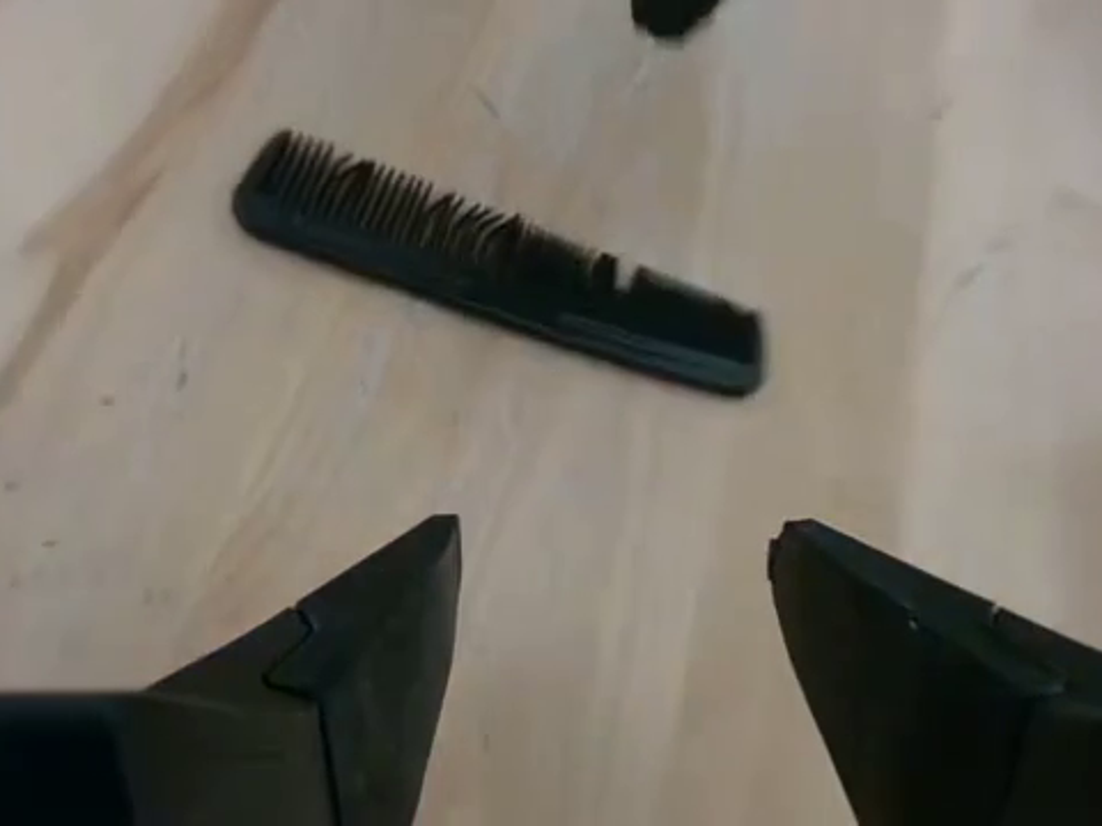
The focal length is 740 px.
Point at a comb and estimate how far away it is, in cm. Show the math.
Pixel: (499, 260)
Opposite edges: (245, 173), (762, 370)
Span in the image = √((762 - 245)² + (370 - 173)²) = 553 px
Physical span ≈ 13.1 cm
Depth = focal length · physical span / span in the image = 740 · 13.1 / 553 = 17.5 cm
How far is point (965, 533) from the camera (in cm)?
18.8
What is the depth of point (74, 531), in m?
0.134
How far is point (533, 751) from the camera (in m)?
0.142
